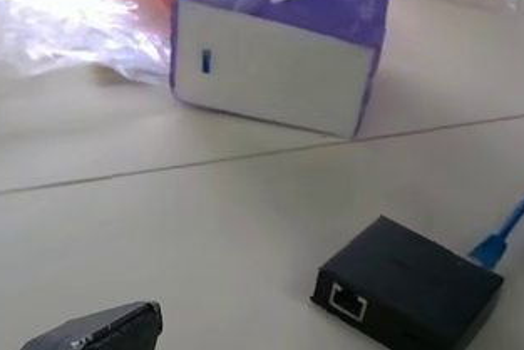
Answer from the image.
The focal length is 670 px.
The small black box located at <395, 285> — how wide is it in reality? Use centimeters.
5.4
Okay, the purple tissue box located at <295, 61> versus the small black box located at <395, 285>: which one's closer to the camera?
small black box
